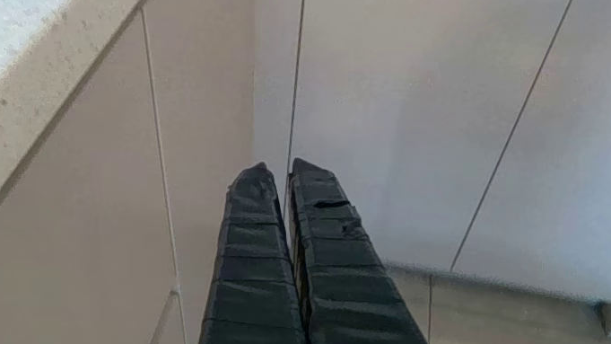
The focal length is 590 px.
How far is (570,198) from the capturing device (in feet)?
3.066

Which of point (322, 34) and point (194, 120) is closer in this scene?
point (194, 120)

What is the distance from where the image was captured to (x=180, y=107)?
0.506 meters

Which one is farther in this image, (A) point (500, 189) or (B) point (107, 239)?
(A) point (500, 189)

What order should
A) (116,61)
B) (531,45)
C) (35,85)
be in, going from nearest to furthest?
(35,85), (116,61), (531,45)

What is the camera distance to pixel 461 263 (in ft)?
3.549

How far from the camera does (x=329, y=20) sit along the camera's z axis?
792 mm

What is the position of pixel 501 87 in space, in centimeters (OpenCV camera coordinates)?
(25.6, -11.0, 82.2)

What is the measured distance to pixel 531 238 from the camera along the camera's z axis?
100.7 cm

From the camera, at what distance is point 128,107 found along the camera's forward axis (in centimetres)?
37.8

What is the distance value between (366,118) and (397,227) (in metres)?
0.246

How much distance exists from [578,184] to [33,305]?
83.1 cm

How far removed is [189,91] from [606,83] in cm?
55.2

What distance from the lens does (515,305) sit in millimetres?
1106

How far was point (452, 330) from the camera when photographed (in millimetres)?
1060

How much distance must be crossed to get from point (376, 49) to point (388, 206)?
0.993 feet

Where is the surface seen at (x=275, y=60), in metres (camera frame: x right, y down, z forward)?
(-0.045, -0.157, 0.844)

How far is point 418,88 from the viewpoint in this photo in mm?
843

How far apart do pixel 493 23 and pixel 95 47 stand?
59.1cm

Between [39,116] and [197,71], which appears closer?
[39,116]

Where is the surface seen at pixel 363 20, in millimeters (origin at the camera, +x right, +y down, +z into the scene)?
(72, -195, 785)

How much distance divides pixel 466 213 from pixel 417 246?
12.1cm

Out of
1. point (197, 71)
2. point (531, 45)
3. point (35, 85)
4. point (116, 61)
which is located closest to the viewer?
point (35, 85)
